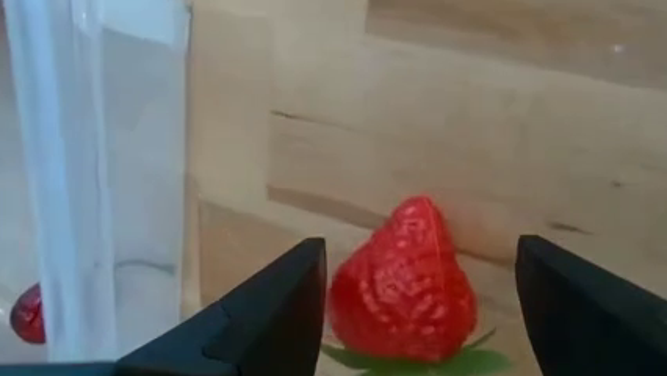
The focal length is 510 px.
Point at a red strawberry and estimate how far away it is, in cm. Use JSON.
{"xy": [403, 301], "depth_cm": 10.5}
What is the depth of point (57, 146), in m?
0.098
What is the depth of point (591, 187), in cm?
10.4
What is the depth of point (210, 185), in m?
0.135
